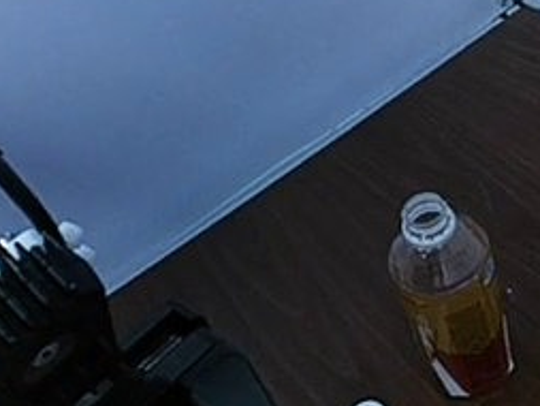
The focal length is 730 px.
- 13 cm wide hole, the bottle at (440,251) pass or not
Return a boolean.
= true
